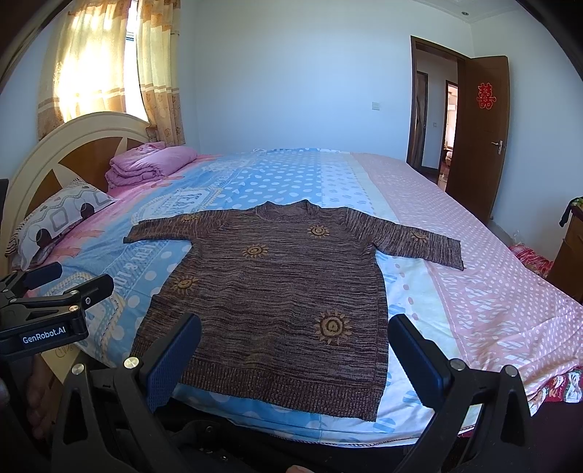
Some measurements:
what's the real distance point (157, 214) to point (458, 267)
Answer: Around 86.2 cm, point to point.
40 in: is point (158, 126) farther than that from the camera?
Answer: Yes.
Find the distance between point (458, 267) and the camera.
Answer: It's about 38.3 cm away.
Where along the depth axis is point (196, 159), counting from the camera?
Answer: Somewhere near 149.1 cm.
